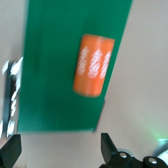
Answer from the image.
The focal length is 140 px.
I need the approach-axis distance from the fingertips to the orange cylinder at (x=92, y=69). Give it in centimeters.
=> Approx. 4.5 cm.
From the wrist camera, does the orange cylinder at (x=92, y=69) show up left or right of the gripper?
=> Right.
